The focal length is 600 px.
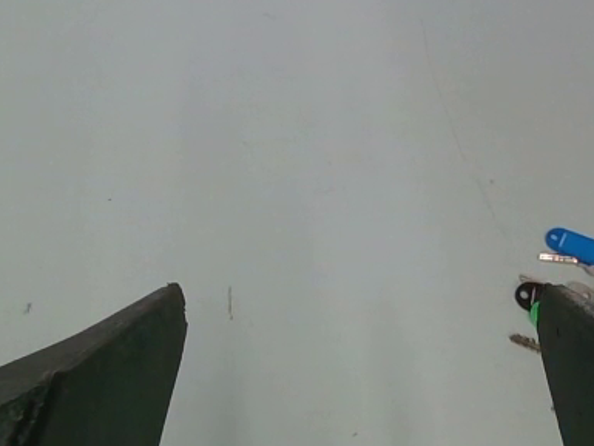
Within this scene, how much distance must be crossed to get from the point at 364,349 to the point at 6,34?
1.504 ft

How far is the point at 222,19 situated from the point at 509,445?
458 mm

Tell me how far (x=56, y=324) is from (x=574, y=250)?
1.206ft

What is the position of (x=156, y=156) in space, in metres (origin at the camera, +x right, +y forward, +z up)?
(-0.112, 0.503, 0.054)

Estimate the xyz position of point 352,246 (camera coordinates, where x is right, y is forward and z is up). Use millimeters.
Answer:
(41, 442, -17)

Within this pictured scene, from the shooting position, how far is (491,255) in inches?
16.86

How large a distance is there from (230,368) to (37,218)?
196mm

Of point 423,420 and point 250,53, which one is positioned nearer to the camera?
point 423,420

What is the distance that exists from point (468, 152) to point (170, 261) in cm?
24.9

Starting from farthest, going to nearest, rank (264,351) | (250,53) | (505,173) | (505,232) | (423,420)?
1. (250,53)
2. (505,173)
3. (505,232)
4. (264,351)
5. (423,420)

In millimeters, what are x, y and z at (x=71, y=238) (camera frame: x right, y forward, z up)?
(-164, 463, -11)

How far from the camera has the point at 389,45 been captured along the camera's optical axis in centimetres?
56.2

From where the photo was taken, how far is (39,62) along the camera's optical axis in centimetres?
57.6

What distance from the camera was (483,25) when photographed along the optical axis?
570 millimetres

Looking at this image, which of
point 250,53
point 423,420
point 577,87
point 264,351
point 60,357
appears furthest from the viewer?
point 250,53

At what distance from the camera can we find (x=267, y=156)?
495mm

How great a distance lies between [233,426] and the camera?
0.374 meters

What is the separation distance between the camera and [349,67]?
54.9cm

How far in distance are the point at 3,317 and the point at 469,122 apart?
38.2cm

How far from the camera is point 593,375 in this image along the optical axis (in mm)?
109

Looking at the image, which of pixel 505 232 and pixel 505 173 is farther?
pixel 505 173

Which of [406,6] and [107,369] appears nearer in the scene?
[107,369]

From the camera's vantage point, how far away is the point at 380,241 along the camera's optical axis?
442 millimetres
